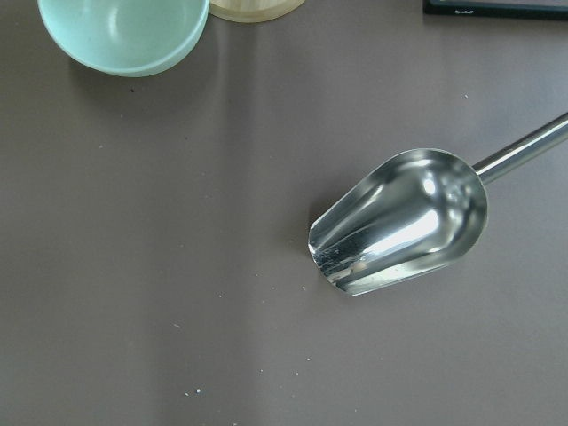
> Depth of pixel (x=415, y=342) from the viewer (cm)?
Its depth is about 36.7 cm.
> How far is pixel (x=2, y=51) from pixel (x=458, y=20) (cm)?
It's about 41.9 cm.
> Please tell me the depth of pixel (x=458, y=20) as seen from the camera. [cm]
About 37.2 cm from the camera.
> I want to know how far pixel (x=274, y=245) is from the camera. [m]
The depth is 0.370 m.
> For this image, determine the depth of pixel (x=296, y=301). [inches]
It's about 14.5 in away.
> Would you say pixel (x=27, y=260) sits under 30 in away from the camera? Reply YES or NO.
YES.
